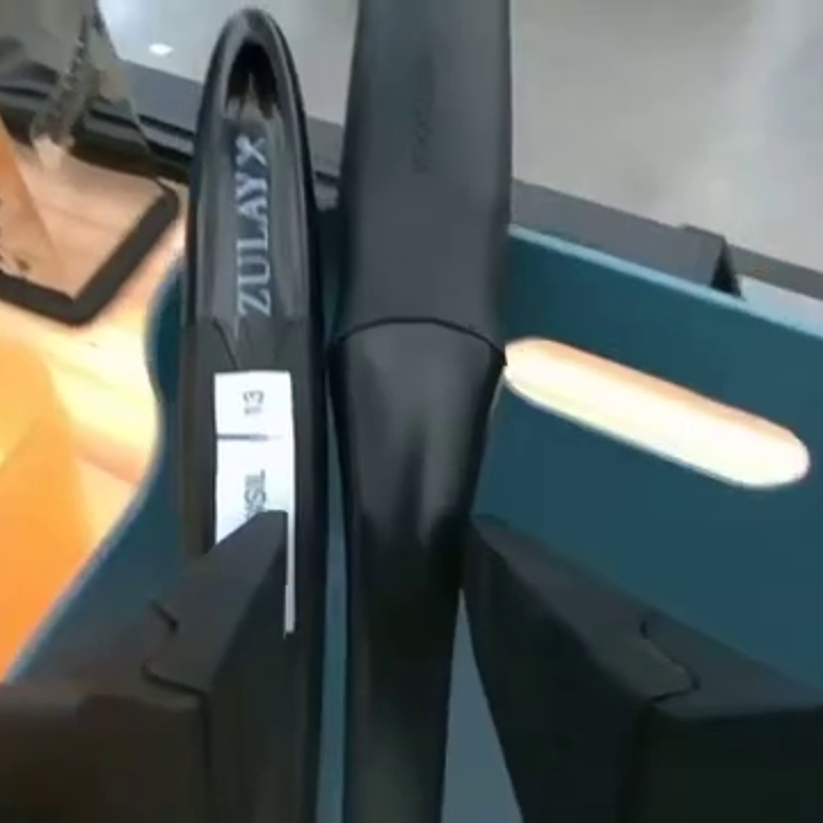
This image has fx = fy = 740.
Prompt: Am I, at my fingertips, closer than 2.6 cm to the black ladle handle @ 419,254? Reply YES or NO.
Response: NO

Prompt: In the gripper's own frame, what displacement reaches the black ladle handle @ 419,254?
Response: right by 0.5 cm, up by 3.9 cm and forward by 2.0 cm

